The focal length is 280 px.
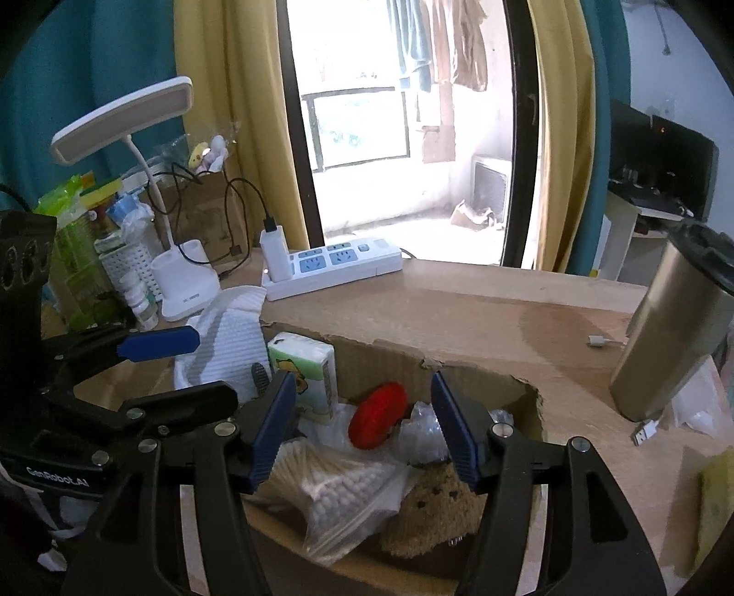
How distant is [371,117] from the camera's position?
1839 millimetres

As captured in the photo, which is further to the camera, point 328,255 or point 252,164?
point 252,164

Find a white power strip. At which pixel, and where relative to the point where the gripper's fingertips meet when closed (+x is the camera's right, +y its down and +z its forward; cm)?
[335,266], offset (-3.5, -7.8, 22.7)

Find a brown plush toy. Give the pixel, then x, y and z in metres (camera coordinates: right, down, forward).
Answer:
[436,509], at (0.040, 0.112, 0.117)

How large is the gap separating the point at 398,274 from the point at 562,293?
22.4cm

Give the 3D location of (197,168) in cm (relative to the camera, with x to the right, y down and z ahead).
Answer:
(-25.6, -20.4, 35.0)

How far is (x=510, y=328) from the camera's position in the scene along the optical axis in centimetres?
26.9

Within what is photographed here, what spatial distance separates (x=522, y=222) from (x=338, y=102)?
5.106 ft

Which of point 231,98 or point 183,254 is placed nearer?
point 183,254

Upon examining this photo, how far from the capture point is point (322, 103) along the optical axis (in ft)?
5.627

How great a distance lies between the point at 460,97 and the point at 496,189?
2.941ft

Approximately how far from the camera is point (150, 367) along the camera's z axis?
27.5 cm

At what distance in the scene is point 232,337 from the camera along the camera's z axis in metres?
0.212

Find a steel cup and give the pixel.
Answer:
(675, 330)

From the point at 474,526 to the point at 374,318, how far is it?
0.769 ft

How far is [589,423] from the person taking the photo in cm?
16.4

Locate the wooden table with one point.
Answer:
[482, 307]

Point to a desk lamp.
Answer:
[124,119]

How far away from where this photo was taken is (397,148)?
2.041m

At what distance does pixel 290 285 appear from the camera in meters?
0.350

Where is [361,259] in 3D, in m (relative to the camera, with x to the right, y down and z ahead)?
(-0.001, -0.052, 0.363)

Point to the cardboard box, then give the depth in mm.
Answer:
(415,355), 171 mm

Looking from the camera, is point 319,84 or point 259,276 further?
point 319,84
